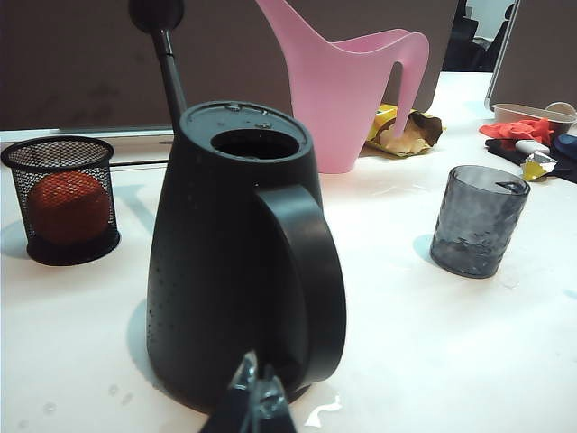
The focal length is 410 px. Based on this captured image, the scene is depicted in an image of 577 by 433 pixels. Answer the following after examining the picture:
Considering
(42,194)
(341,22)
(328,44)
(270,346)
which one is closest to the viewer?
(270,346)

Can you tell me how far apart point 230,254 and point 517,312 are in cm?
30.3

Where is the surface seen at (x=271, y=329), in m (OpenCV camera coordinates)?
(-0.014, 0.065, 0.236)

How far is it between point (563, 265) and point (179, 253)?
1.442 feet

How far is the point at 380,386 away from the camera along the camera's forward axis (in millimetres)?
297

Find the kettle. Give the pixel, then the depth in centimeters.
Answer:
(225, 270), 22.5 centimeters

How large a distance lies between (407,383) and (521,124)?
808 millimetres

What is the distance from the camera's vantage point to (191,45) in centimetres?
68.4

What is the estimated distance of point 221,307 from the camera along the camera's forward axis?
0.232m

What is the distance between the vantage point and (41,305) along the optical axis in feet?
1.109

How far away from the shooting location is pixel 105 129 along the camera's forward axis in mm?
690

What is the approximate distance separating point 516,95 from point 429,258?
2.767 ft

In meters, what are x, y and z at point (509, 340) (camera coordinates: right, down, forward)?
(0.182, 0.105, 0.351)

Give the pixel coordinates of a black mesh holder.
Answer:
[63,199]

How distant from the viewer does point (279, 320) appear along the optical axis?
0.235 m

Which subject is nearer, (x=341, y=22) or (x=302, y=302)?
(x=302, y=302)

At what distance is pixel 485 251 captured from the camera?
413 mm

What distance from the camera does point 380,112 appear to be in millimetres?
753

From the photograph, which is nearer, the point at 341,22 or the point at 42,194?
the point at 42,194
